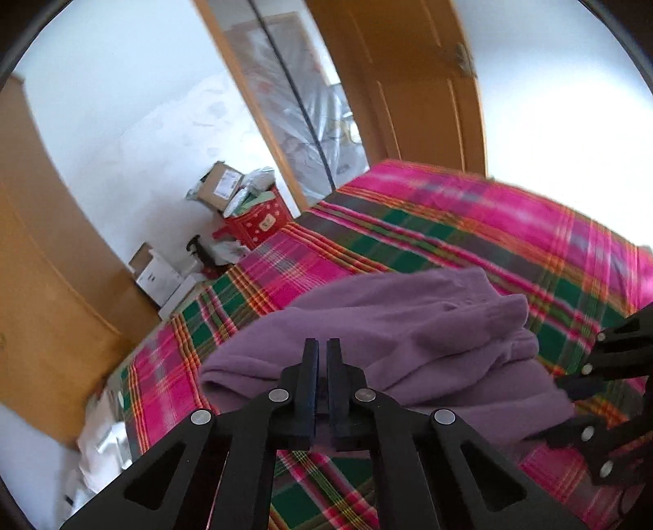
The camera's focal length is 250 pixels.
Q1. The spot at pixel <367, 429> vs the spot at pixel <246, 147>: is the first one nearer the camera? True or false?
A1. True.

Q2. Determine the distance from the spot at pixel <249, 174> to the spot at pixel <236, 155>.
A2. Roughly 18.6 centimeters.

Q3. Looking at this photo, what's the depth of the spot at pixel <249, 174>?
A3. Roughly 105.0 centimeters.

Q4. In this picture, how far from the camera is the spot at pixel <362, 447>?
A4. Roughly 6.4 centimeters.

